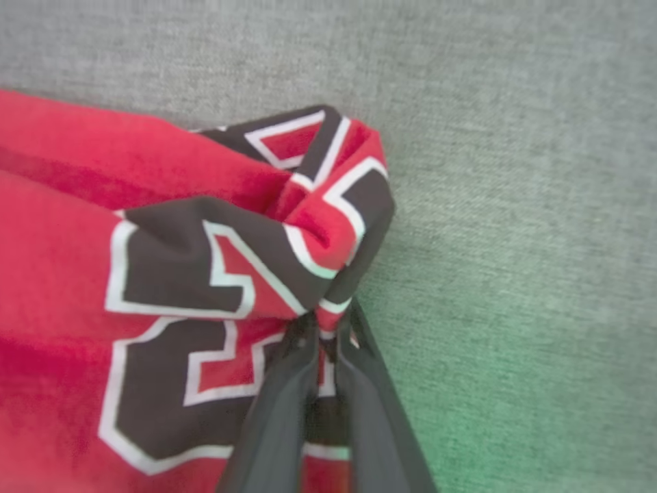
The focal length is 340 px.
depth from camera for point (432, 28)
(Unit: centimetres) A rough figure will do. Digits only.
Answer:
9
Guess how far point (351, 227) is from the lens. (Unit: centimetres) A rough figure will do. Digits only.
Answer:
7
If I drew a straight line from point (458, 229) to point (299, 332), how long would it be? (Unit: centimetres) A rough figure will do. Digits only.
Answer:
5
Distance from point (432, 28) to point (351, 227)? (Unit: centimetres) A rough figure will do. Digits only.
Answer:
6
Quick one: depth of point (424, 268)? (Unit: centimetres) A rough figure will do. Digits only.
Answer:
9
